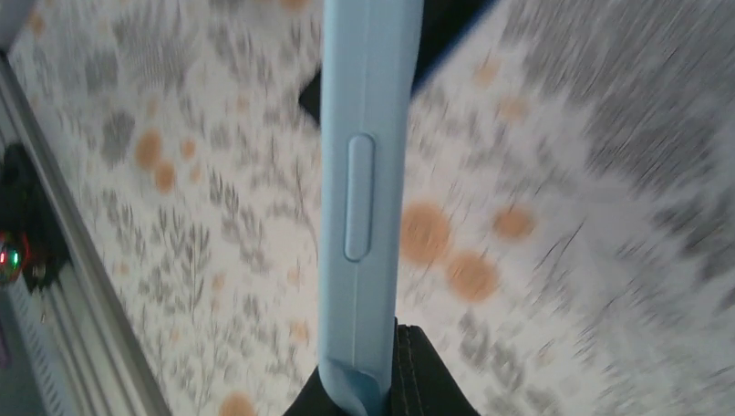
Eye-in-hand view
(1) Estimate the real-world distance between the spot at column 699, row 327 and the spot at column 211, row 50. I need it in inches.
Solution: Approximately 15.7 in.
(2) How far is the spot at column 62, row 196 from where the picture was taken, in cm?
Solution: 44.6 cm from the camera.
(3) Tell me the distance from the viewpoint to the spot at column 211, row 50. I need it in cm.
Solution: Approximately 35.6 cm.
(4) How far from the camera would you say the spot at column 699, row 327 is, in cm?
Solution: I'd say 17.7 cm.
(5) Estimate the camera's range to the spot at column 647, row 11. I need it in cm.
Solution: Somewhere near 20.1 cm.
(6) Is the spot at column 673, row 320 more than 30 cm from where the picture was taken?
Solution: no
